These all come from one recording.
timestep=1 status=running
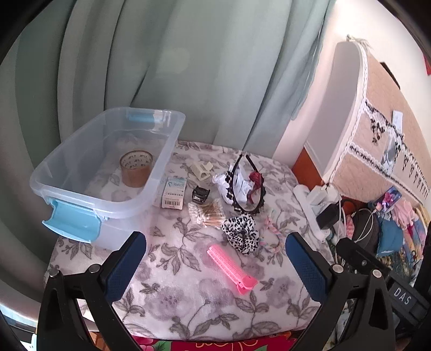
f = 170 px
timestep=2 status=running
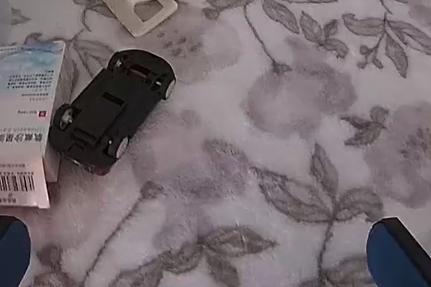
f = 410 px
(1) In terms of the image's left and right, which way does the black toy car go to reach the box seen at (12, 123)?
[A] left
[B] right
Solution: [A]
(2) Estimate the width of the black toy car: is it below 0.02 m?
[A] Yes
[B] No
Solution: [B]
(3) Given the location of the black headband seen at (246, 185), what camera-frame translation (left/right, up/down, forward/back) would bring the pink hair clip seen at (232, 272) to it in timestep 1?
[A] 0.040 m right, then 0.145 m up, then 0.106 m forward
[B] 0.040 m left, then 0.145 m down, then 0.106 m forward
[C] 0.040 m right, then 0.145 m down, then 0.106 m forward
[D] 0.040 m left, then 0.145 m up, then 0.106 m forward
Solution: [A]
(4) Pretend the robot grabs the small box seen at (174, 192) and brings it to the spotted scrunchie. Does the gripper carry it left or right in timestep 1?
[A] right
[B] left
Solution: [A]
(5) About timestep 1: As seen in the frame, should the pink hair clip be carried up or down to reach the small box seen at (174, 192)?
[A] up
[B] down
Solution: [A]
